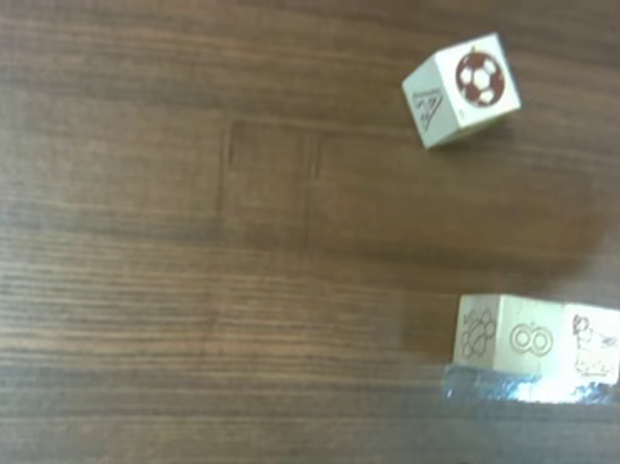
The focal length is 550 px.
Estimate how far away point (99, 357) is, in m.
0.203
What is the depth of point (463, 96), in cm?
20.6
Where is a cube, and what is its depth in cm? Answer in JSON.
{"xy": [461, 94], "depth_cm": 20.5}
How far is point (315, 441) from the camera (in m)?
0.222
